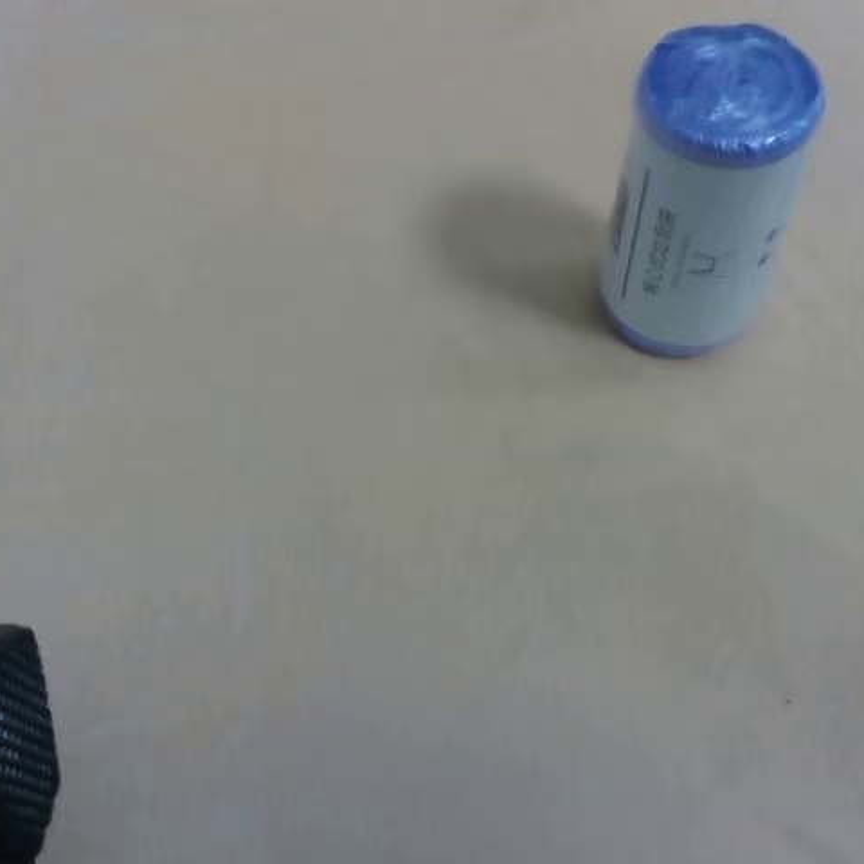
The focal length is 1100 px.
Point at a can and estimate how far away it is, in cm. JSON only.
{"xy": [711, 189], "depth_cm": 37.5}
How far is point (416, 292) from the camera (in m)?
0.466
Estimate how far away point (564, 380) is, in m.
0.443
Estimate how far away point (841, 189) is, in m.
0.505
